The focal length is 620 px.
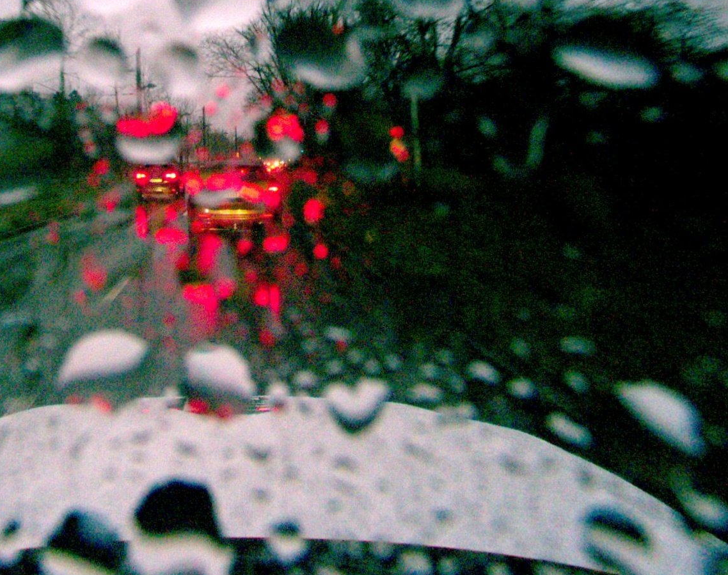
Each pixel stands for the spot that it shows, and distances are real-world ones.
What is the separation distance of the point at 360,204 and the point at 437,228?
15.3 feet

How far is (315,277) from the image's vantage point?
37.4ft

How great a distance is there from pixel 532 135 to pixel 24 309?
1215 cm

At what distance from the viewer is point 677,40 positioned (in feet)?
39.1

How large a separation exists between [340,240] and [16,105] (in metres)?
36.5

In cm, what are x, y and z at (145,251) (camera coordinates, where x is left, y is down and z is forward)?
(386, -55, 1064)

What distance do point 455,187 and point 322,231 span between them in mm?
3752

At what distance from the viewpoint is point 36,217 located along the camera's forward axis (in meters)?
14.8

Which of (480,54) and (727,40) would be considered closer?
(727,40)

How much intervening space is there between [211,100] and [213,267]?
301 cm

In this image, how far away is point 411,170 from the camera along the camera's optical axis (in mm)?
16746

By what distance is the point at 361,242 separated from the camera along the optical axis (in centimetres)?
1052

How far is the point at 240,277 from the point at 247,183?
1.70 m

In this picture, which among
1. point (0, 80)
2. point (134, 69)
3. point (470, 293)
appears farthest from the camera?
point (0, 80)

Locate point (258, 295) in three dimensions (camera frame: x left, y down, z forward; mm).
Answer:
(1913, 176, 11252)

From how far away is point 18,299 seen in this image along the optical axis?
6.45 m

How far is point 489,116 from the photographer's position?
18.4 metres

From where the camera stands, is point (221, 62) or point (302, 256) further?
point (221, 62)

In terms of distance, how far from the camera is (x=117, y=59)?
28914 millimetres

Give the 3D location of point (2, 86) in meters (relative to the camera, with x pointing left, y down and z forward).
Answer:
(24.05, -12.87, 36.19)

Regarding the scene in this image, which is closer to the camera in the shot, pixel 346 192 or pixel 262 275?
pixel 262 275

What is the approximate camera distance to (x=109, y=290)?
7.17 meters

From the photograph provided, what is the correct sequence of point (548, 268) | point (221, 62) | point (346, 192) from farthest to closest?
point (221, 62)
point (346, 192)
point (548, 268)
